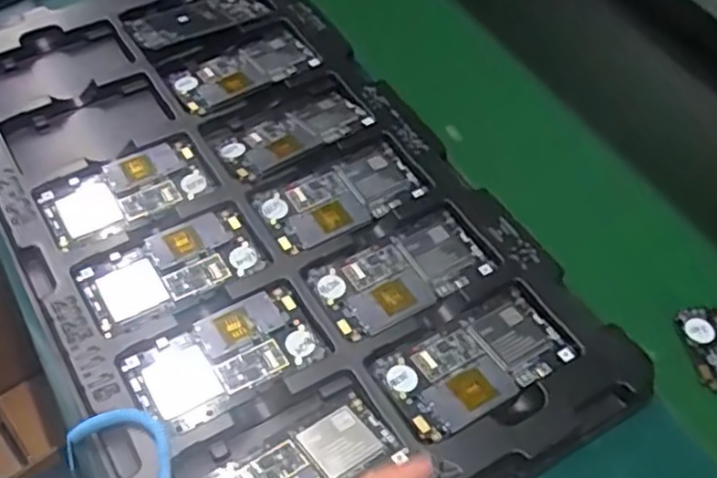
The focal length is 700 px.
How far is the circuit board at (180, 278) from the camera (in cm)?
50.1
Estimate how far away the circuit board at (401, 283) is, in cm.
49.9
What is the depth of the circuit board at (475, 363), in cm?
45.9
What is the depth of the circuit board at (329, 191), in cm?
53.6
